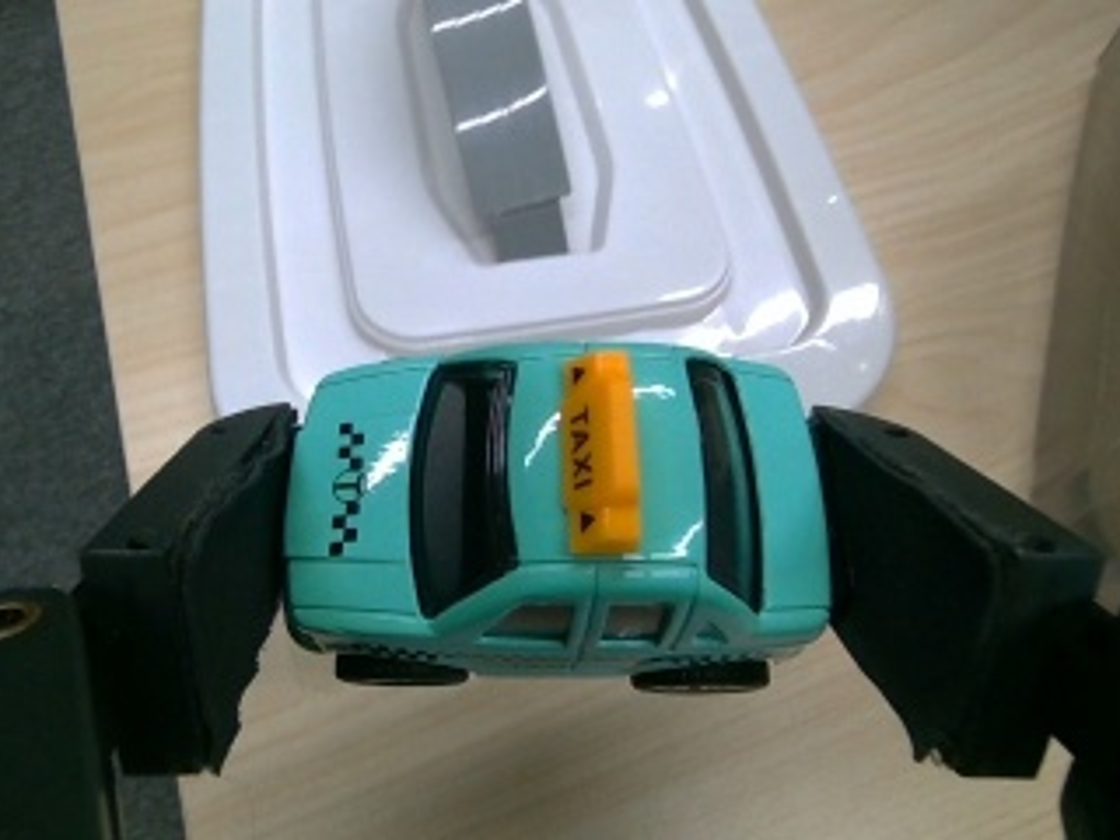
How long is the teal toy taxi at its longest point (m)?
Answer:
0.062 m
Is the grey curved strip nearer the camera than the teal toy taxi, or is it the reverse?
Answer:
The teal toy taxi
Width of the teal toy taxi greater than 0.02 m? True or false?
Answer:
True
